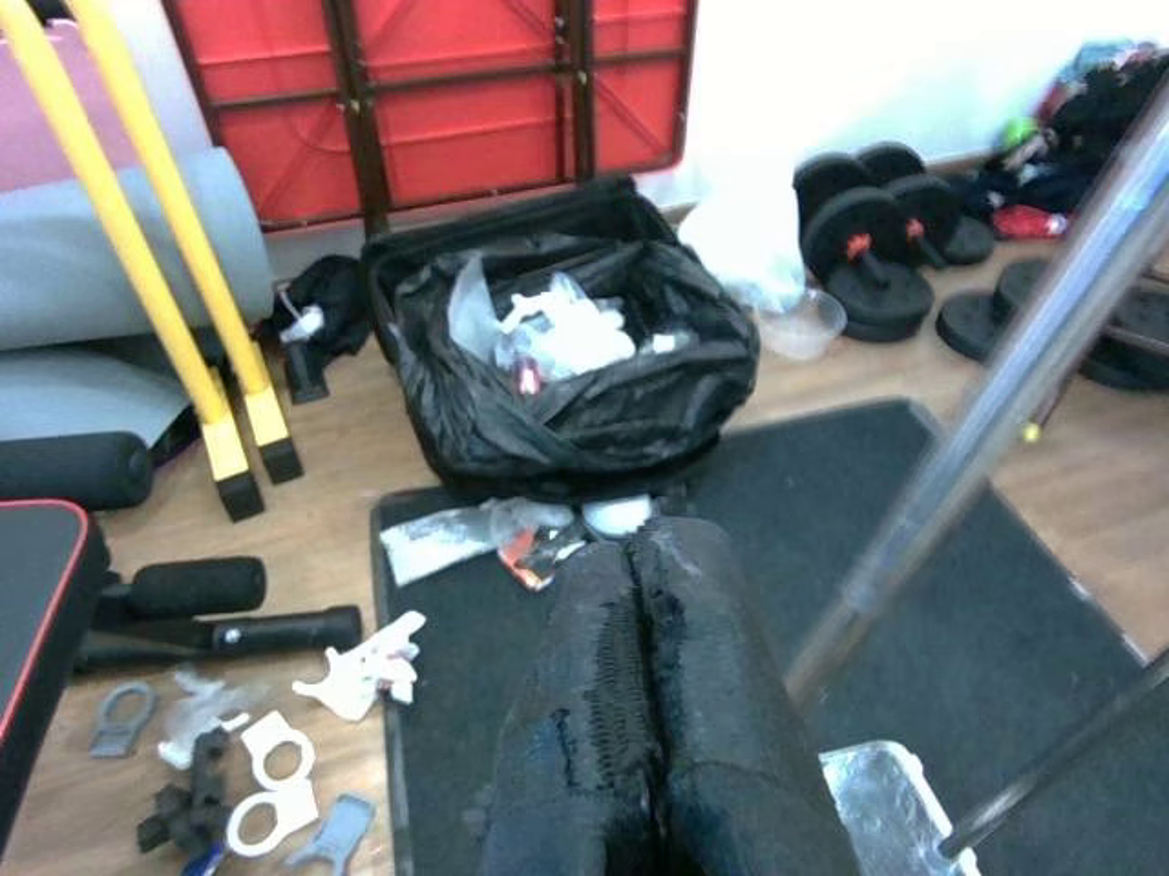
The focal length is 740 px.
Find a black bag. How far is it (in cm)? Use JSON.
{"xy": [614, 429], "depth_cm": 94.8}
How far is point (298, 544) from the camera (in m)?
1.01
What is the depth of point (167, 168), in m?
0.92
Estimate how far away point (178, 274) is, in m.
1.02
